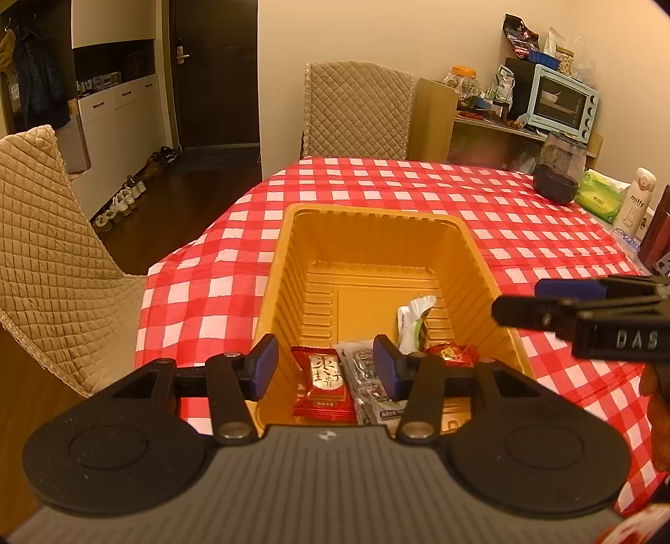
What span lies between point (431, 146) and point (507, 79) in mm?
542

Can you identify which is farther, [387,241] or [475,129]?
[475,129]

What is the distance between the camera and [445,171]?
0.652 metres

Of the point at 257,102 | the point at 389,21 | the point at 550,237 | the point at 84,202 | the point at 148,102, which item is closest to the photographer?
the point at 550,237

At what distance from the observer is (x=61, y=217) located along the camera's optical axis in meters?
0.557

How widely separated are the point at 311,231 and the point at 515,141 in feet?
4.814

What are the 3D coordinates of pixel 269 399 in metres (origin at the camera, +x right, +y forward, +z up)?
(-0.038, 0.194, -0.091)

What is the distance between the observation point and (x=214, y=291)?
332 mm

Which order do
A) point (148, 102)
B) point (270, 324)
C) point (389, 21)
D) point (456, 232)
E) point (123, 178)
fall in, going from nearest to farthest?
point (270, 324)
point (456, 232)
point (389, 21)
point (123, 178)
point (148, 102)

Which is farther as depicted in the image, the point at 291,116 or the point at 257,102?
the point at 257,102

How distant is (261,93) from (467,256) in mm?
1295

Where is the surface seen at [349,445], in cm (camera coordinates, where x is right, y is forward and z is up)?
(0.5, 5.6, -3.7)

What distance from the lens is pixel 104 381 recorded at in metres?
0.553

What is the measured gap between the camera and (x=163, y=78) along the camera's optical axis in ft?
7.479

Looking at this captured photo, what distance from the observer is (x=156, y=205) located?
2.004 m

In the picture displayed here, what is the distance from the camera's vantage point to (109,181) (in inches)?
72.30

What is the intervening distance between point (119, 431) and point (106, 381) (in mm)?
725

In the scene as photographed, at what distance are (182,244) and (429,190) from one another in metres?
1.482

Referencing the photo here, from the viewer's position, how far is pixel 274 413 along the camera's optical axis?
0.194 metres

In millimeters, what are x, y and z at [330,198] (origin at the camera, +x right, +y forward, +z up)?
(7, 512, 108)

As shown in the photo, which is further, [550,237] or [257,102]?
[257,102]

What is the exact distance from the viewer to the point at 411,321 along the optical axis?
0.926ft

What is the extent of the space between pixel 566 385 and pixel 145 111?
10.092 ft
